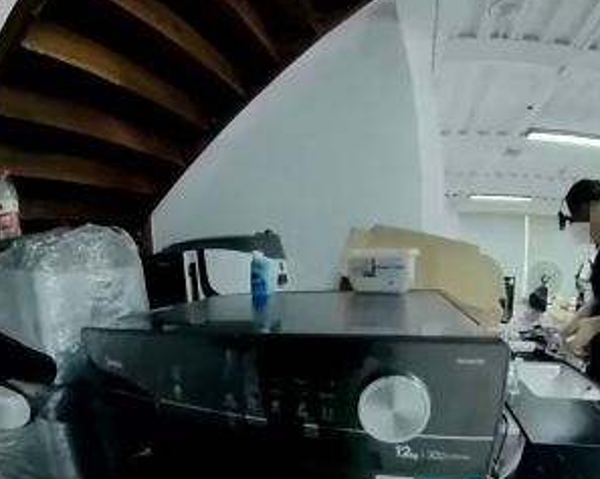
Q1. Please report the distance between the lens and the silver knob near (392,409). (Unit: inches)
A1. 9.3

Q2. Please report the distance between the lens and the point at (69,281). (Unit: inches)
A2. 26.1

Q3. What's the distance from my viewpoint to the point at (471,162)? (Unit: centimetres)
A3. 446.4

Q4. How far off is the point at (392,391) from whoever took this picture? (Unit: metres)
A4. 0.240

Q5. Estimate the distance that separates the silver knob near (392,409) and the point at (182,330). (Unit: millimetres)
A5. 246

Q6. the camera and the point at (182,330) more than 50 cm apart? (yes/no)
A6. no

